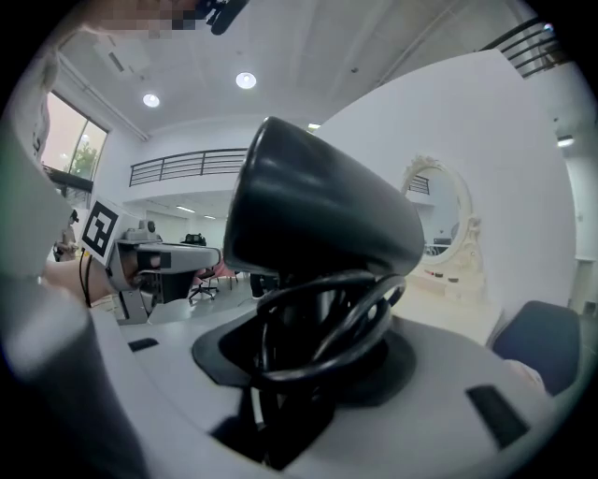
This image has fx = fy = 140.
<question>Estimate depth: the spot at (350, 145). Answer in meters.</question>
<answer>1.525 meters</answer>
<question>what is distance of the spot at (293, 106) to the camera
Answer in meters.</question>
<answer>3.385 meters</answer>
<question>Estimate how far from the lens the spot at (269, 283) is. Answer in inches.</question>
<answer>92.6 inches</answer>
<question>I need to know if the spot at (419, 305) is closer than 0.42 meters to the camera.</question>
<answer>no</answer>
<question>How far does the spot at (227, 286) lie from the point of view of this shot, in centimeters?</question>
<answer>283.9 centimeters</answer>
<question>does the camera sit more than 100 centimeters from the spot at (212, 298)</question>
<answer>yes</answer>
